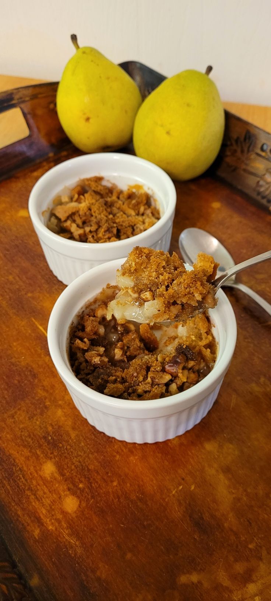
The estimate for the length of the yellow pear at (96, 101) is nine centimetres.
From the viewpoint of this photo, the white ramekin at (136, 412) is twenty-six centimetres away.
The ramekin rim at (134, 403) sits twenty-six centimetres from the camera.
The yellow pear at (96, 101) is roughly six centimetres across.
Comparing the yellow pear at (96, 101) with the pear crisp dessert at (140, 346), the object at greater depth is the yellow pear.
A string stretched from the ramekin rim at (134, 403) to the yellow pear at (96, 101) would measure twenty-four centimetres.
